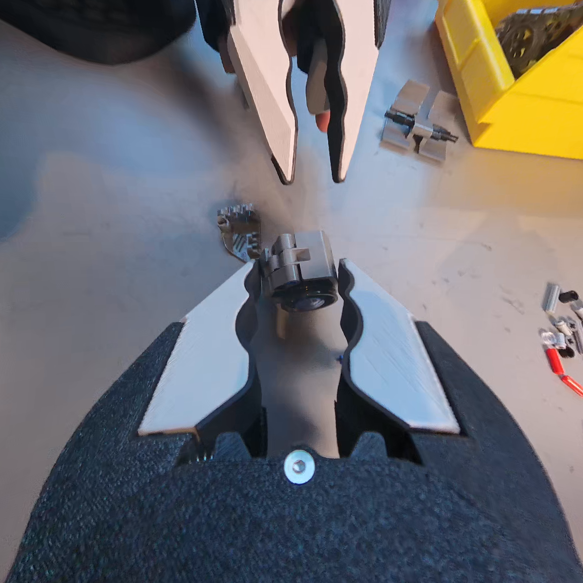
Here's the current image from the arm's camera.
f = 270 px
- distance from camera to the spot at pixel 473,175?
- Approximately 8.8 in.
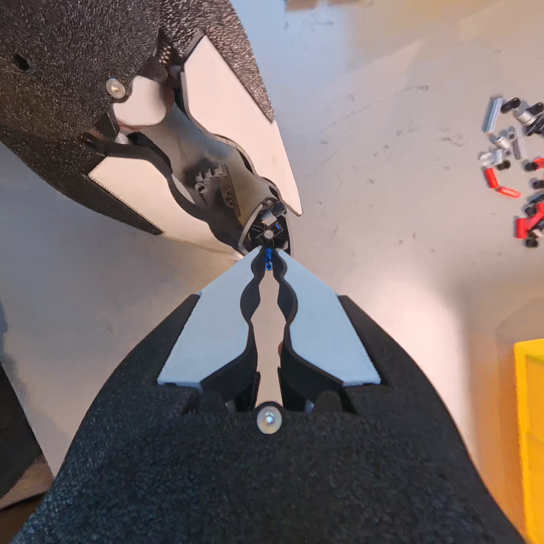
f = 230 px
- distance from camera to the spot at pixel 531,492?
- Approximately 7.0 in.
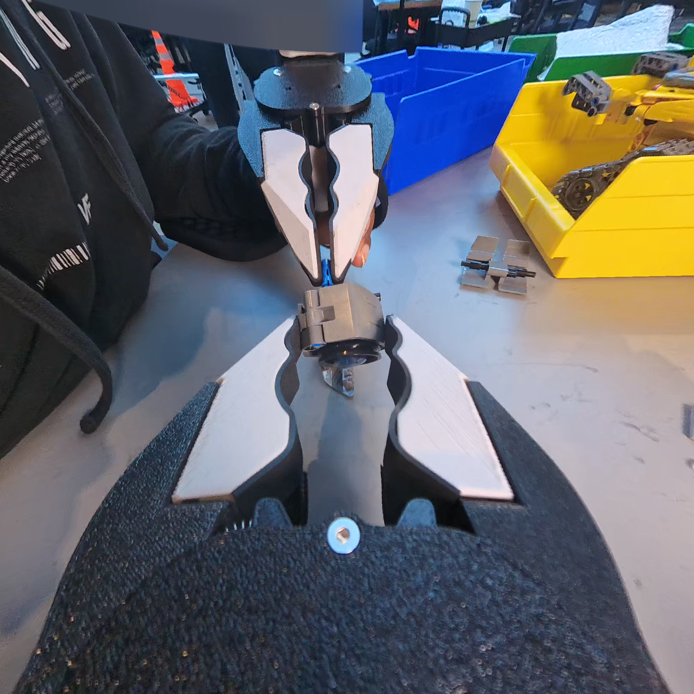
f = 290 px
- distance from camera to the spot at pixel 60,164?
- Approximately 7.4 in.
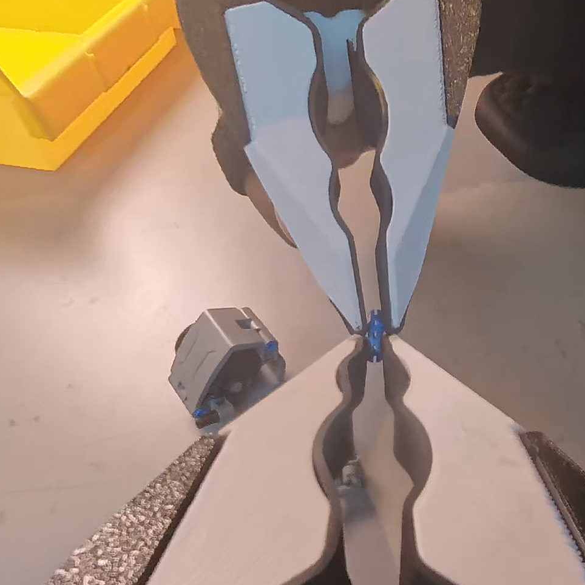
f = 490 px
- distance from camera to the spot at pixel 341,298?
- Approximately 6.0 in.
